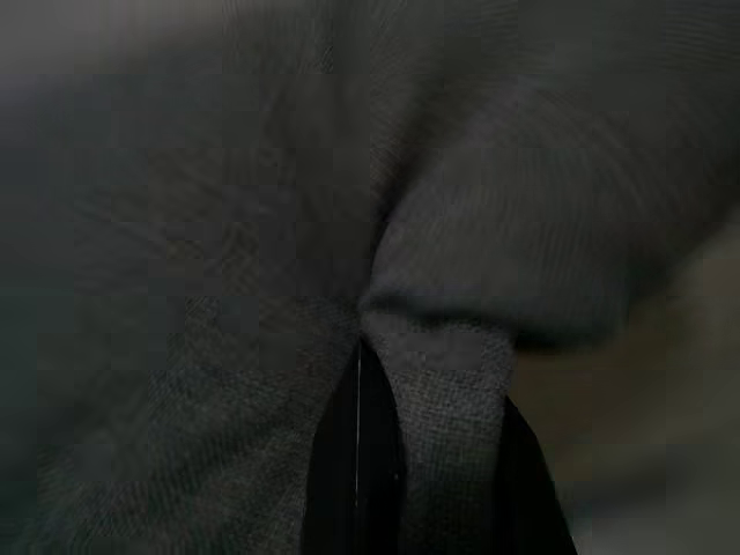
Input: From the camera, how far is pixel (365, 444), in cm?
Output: 7.5 cm
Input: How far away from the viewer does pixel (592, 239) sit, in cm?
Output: 7.4 cm
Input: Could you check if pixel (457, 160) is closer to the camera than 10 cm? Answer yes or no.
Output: yes
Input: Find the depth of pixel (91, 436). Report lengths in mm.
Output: 81 mm
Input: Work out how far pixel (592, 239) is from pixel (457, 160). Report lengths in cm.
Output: 2.6 cm
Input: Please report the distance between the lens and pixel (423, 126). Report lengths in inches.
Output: 3.7 in
